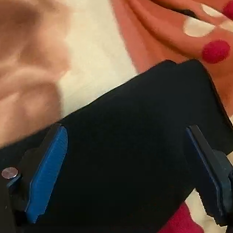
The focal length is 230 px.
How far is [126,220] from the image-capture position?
15.6 cm

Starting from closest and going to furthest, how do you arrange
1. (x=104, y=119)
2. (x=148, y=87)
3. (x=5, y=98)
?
(x=5, y=98) → (x=104, y=119) → (x=148, y=87)

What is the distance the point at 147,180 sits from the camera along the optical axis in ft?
0.562

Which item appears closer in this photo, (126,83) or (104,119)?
(104,119)

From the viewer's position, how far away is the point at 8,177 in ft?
0.254

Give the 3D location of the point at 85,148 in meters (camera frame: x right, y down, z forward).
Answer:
(-0.021, 0.022, 0.155)

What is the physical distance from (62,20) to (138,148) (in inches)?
4.99

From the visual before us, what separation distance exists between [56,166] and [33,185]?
2.5cm

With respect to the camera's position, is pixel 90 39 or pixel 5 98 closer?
pixel 5 98

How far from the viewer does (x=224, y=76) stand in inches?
9.08

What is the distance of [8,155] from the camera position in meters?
0.125

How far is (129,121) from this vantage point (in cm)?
17.6

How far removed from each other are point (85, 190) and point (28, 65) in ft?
0.330

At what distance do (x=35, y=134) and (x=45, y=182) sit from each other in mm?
59

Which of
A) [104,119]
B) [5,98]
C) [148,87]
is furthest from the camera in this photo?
[148,87]

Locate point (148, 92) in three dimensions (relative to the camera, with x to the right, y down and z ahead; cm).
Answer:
(2.8, -2.1, 19.6)

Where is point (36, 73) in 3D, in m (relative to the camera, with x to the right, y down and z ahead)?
(-0.061, -0.031, 0.162)

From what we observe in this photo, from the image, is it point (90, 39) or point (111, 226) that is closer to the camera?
point (111, 226)

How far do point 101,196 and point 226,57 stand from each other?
0.188 meters

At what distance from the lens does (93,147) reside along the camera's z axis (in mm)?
158

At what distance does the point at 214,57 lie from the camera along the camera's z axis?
0.225 meters

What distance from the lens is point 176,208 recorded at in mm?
181

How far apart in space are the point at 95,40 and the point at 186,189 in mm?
161
